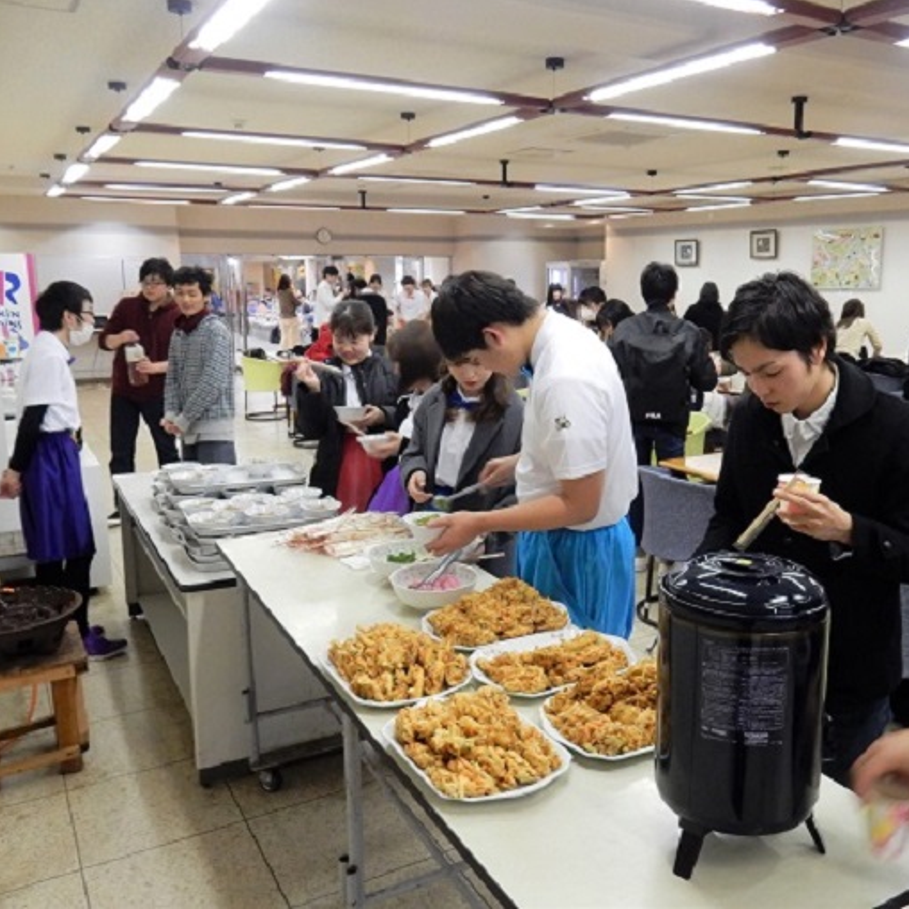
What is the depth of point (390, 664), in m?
1.630
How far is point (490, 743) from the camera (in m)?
1.342
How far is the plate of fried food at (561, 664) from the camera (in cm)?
164.0
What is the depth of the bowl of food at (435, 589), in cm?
205.1
